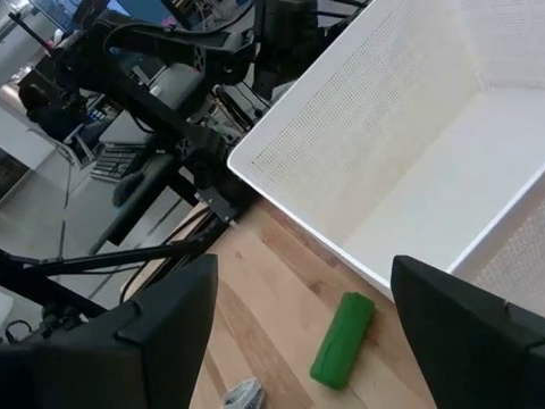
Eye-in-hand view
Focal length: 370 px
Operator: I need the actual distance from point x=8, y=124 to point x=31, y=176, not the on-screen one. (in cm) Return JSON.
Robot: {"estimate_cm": 75.2}
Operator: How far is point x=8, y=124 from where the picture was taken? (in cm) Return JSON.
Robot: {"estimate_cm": 499.3}
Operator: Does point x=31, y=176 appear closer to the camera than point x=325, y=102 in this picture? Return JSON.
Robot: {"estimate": false}
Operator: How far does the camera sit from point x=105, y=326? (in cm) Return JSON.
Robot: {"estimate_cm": 6.4}
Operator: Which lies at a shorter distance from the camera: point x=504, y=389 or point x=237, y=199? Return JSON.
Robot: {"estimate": "point x=504, y=389"}
